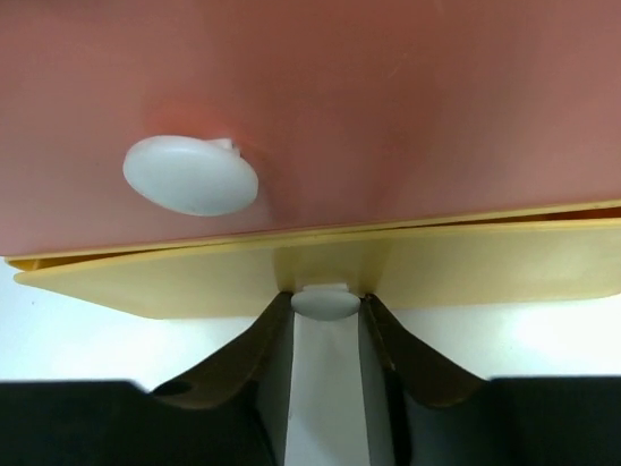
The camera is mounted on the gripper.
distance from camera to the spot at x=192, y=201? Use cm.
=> 8.0 centimeters.
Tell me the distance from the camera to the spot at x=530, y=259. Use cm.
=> 11.4 centimeters.
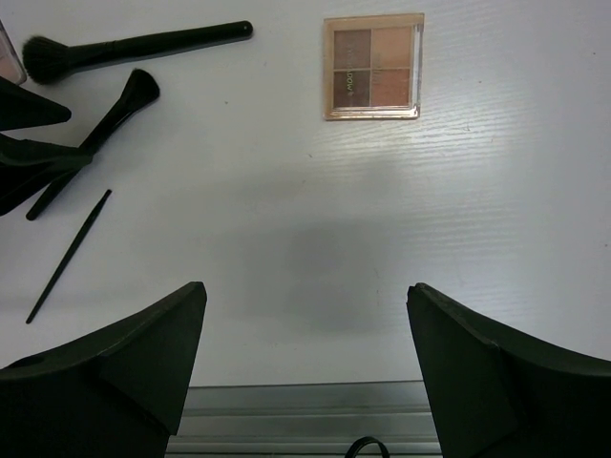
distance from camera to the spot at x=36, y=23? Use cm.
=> 30.1 centimeters.
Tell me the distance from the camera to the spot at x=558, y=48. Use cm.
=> 24.5 centimeters.
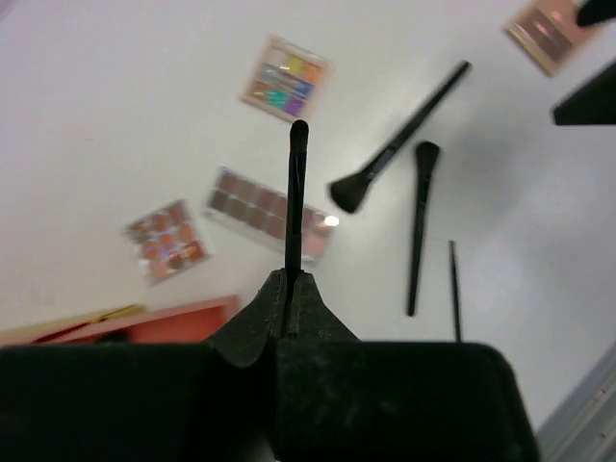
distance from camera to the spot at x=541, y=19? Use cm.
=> 36.9 centimeters.
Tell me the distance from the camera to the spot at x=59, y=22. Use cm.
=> 39.2 centimeters.
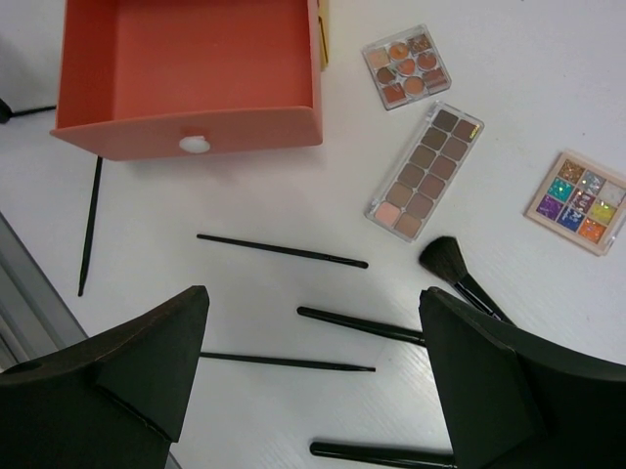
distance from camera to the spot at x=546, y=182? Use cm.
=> 34.0 centimeters.
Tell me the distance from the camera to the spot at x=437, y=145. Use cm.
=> 35.7 centimeters.
